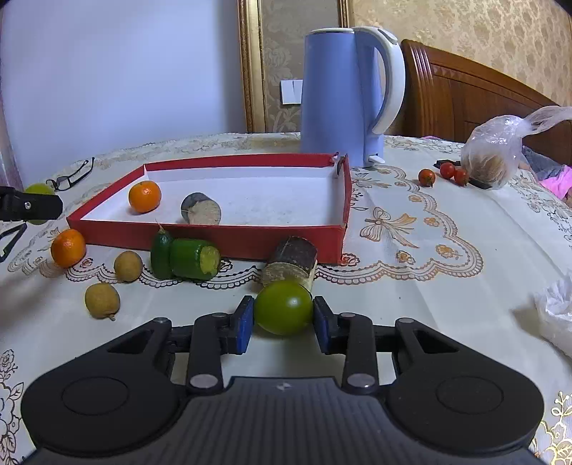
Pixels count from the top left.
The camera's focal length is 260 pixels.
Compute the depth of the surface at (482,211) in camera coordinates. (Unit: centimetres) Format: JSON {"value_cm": 27.7}
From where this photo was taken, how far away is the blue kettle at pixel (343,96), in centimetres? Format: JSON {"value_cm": 35.4}
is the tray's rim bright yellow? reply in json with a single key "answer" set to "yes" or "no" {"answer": "no"}
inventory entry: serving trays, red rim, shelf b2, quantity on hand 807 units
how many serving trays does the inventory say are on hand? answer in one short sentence the inventory says there are 807 units on hand.
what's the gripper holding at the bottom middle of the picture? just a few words a round green fruit
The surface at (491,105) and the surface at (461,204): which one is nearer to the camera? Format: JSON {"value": "surface at (461,204)"}
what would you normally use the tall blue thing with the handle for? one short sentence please it's normally used for holding and pouring liquids.
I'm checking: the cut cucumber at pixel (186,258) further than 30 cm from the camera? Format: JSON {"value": false}
